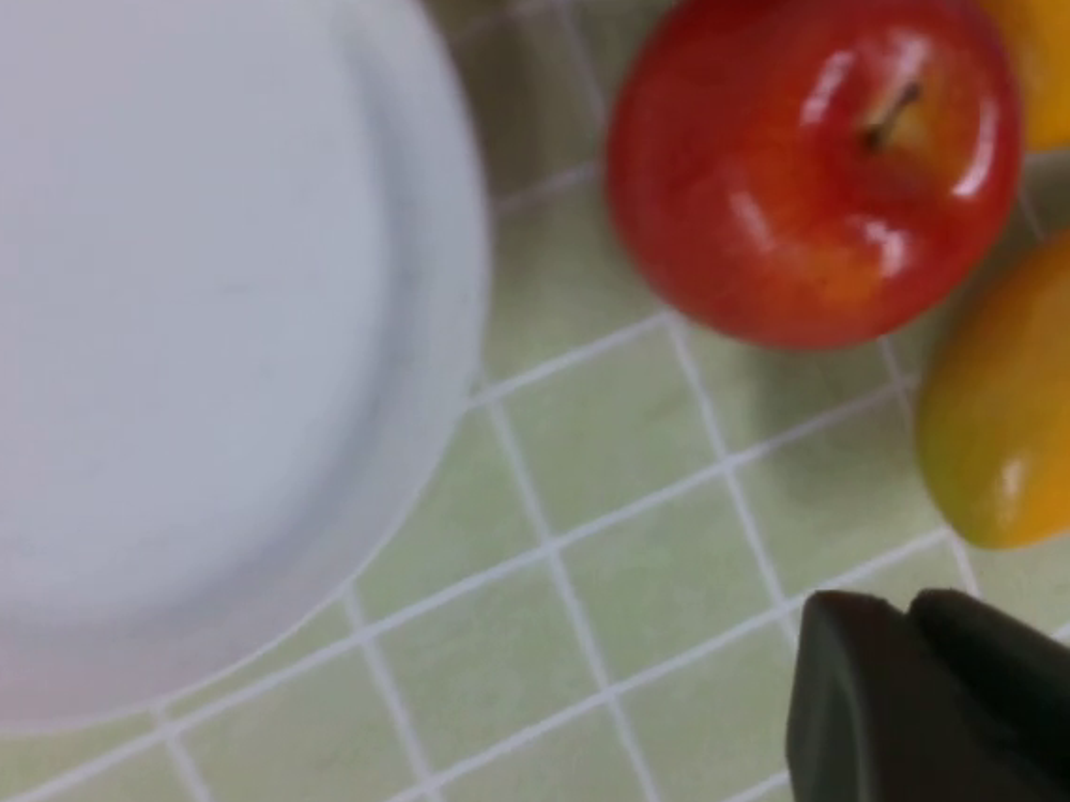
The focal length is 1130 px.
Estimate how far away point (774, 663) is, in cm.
27.7
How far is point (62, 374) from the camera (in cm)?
24.6
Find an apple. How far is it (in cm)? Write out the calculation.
Location: (811, 153)
Edges: (609, 161), (1022, 161)
Size in pixels = 1022 − 609 = 413 px
True size ≈ 7.6 cm
Depth = focal length × true size ÷ size in pixels = 1130 × 7.6 ÷ 413 = 20.8 cm
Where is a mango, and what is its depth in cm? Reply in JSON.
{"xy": [995, 416], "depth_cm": 24.1}
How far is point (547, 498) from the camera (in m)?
0.266
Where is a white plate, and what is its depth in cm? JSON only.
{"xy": [115, 312], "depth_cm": 24.6}
